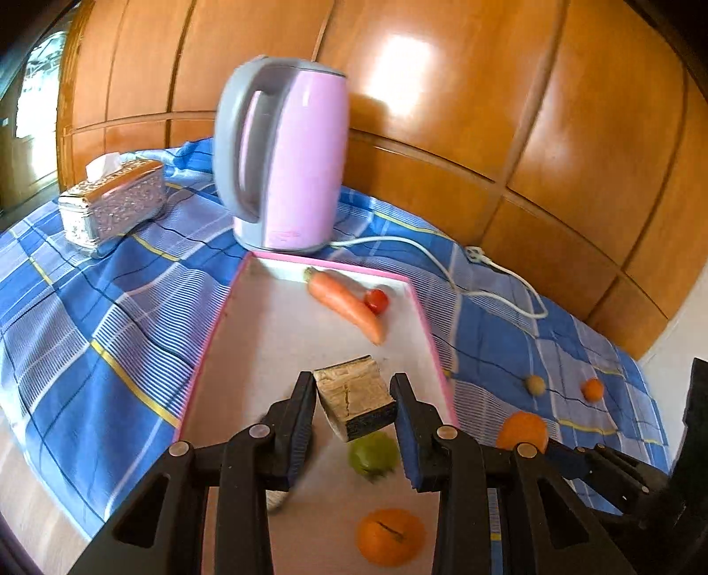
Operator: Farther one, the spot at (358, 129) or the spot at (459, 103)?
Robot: The spot at (358, 129).
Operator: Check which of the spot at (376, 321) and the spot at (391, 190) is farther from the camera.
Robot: The spot at (391, 190).
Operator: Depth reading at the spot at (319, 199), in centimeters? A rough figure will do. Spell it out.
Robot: Thirty-one centimetres.
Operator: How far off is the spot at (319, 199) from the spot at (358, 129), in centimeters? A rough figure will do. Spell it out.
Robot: Twenty-two centimetres.
